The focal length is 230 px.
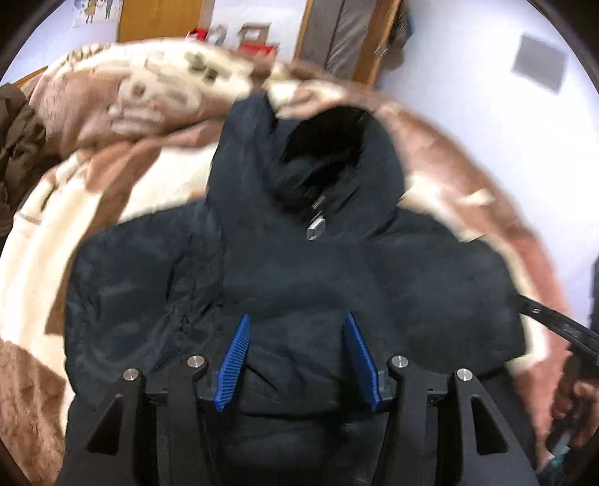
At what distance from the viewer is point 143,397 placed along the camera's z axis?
0.178 ft

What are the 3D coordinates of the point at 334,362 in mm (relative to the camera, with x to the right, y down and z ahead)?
(17, 46, 91)

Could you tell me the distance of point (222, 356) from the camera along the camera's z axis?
7.4 cm

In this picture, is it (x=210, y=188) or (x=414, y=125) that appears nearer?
(x=210, y=188)

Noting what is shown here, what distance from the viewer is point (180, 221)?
0.203 meters

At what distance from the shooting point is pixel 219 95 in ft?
1.338

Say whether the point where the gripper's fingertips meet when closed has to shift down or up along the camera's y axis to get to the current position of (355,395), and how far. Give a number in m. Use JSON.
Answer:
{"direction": "down", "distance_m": 0.025}

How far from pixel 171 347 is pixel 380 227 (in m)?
0.219

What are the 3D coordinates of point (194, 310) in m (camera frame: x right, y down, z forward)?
(-0.068, 0.036, 0.141)

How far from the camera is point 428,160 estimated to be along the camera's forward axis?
0.510 meters

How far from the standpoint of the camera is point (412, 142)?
57.1cm

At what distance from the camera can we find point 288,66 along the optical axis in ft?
1.971

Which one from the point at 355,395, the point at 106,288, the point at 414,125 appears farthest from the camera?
the point at 414,125

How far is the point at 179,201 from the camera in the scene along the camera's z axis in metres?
0.265

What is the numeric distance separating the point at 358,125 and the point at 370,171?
84mm

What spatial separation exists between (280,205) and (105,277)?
18.1 cm

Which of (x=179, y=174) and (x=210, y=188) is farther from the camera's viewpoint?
(x=179, y=174)

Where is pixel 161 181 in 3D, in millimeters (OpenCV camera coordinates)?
(-197, -111, 283)

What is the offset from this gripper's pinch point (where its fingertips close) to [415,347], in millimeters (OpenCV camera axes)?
(65, 14, -25)

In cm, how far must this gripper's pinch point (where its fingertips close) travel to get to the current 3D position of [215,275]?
6.6

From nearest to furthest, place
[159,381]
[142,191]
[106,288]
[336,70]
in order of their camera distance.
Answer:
[159,381]
[106,288]
[142,191]
[336,70]

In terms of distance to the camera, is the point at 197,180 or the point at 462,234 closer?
the point at 197,180

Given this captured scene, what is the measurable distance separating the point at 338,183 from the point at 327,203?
0.030 meters

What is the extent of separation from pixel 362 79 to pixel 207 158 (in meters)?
2.446

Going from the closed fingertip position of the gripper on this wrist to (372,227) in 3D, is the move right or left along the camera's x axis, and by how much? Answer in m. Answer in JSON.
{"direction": "right", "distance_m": 0.081}

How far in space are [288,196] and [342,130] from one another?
0.152 m

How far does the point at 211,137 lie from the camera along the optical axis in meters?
0.379
